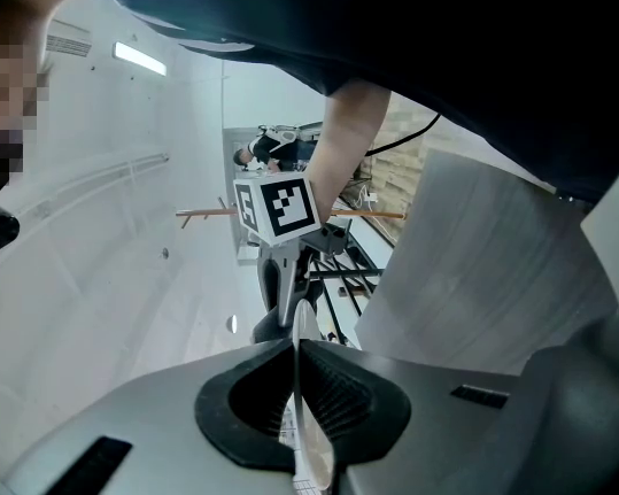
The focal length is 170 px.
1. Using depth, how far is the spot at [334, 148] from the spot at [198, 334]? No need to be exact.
Taking depth into account, the spot at [334, 148] and the spot at [198, 334] are 579 centimeters apart.
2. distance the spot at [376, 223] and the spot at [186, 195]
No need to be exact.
Taking depth into account, the spot at [376, 223] and the spot at [186, 195] are 387 centimeters apart.
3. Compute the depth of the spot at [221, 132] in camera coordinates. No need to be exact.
The spot at [221, 132] is at a depth of 286 centimeters.
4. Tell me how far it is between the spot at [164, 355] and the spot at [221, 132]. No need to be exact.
Going straight from the spot at [164, 355] to the spot at [221, 132] covers 482 centimeters.
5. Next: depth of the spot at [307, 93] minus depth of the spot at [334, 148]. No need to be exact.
Along the optical axis, the spot at [307, 93] is offset behind the spot at [334, 148] by 268 centimeters.
